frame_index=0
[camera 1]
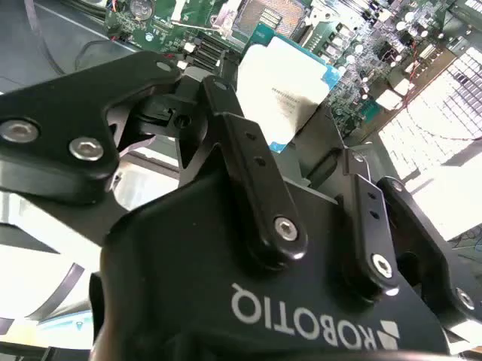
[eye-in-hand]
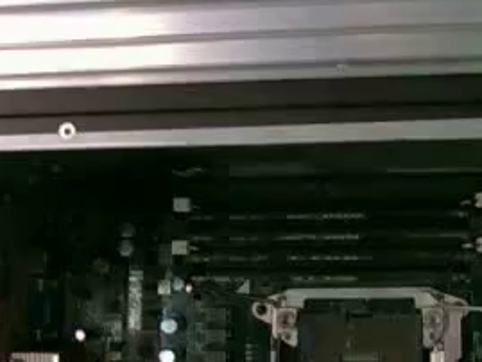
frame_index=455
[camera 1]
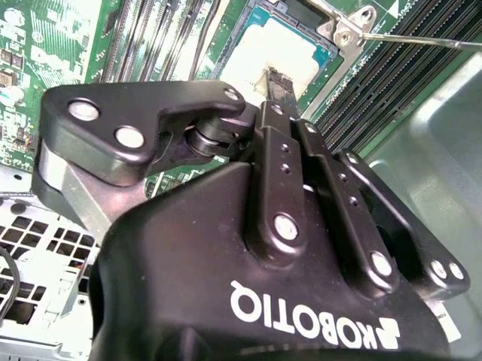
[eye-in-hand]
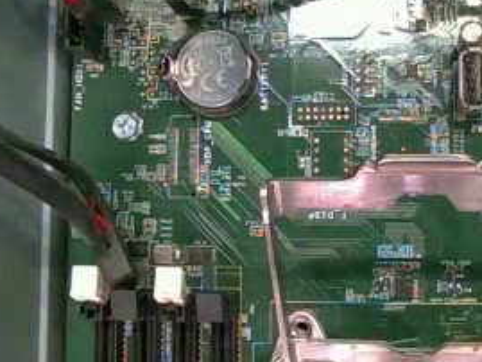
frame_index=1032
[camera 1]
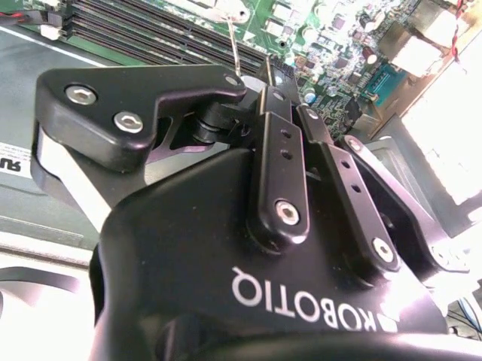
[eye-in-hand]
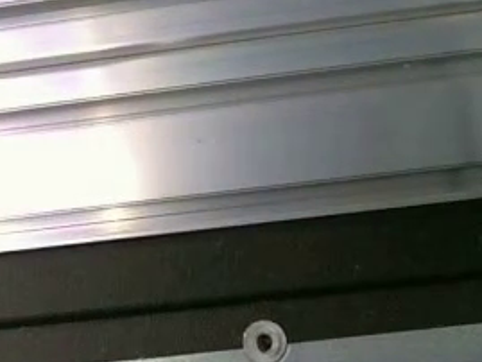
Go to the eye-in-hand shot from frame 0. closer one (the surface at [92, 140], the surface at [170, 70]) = surface at [92, 140]
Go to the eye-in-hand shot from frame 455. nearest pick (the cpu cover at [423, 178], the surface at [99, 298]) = cpu cover at [423, 178]
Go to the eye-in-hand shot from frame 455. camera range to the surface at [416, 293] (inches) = 6.9
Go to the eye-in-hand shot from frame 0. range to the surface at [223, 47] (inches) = 15.3
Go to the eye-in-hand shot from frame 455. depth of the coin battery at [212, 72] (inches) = 7.2
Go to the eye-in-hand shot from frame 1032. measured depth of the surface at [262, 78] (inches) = 10.5
